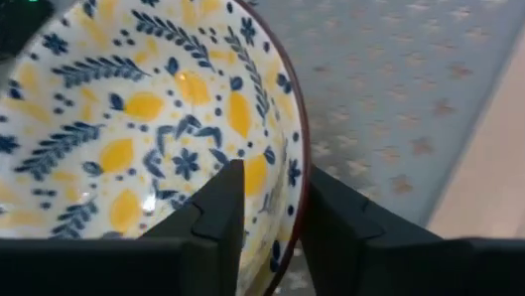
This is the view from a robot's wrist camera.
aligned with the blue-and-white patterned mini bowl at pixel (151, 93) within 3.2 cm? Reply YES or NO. NO.
